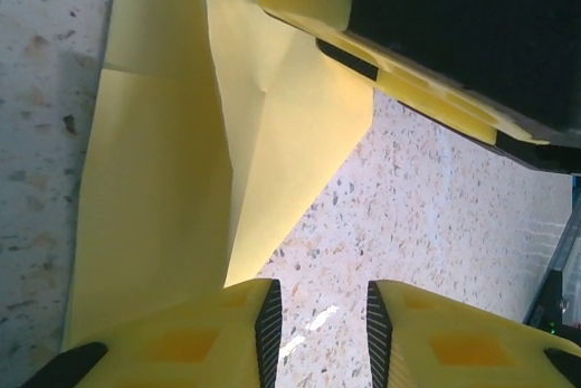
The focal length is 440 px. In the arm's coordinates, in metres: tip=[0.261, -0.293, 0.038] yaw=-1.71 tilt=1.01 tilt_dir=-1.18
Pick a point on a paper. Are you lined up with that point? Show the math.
Paper: at (162, 208)
Spot straight below the gripper: (233, 272)
Error right in the picture ≈ -0.020 m
Error up in the picture ≈ 0.020 m
Picture right, in the arm's axes = (cos(yaw), sin(yaw)) = (cos(-1.71), sin(-1.71)) = (-0.139, -0.990)
Picture up, in the arm's axes = (-sin(yaw), cos(yaw)) = (0.990, -0.139)
Move = error right × picture right + error up × picture up = -0.020 × (-0.139, -0.990) + 0.020 × (0.990, -0.139) = (0.023, 0.017) m
Goal = tip + move = (0.261, -0.293) + (0.023, 0.017) = (0.284, -0.276) m
Length of the move = √(0.023² + 0.017²) = 0.029 m
Lined up (within 0.02 m)? 0.029 ≥ 0.02, so no
